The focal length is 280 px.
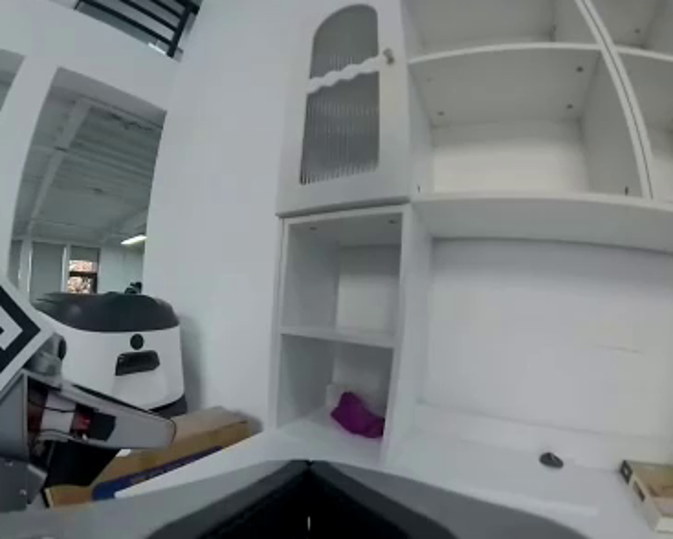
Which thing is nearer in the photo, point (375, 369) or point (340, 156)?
point (340, 156)

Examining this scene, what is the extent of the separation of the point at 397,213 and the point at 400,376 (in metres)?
0.290

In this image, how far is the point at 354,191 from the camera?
1.735 feet

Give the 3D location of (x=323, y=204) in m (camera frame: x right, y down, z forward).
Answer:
(-0.025, -0.131, 0.560)

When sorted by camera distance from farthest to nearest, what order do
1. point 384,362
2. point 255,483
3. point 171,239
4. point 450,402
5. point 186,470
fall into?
point 171,239
point 384,362
point 450,402
point 186,470
point 255,483

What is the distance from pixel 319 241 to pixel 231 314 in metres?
0.513

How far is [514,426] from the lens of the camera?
517mm

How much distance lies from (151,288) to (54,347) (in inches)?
60.39

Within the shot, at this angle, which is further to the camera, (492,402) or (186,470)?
(492,402)

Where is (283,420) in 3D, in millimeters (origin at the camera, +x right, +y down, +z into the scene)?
(-123, 353, 579)

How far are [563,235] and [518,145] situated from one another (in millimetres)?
252

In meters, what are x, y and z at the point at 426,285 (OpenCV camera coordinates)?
(0.203, 0.032, 0.618)

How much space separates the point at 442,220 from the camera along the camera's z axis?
568mm

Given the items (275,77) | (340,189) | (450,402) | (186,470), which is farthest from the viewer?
(275,77)

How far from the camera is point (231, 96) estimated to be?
123.1 centimetres

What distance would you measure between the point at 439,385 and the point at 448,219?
1.305 feet

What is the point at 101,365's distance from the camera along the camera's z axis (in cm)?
64.7

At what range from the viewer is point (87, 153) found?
2.242m

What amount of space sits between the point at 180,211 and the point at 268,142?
64.1 centimetres

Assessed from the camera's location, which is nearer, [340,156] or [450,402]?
[340,156]

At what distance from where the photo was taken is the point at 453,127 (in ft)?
2.313

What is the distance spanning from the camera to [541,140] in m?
0.595

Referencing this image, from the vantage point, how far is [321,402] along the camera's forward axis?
2.391 feet
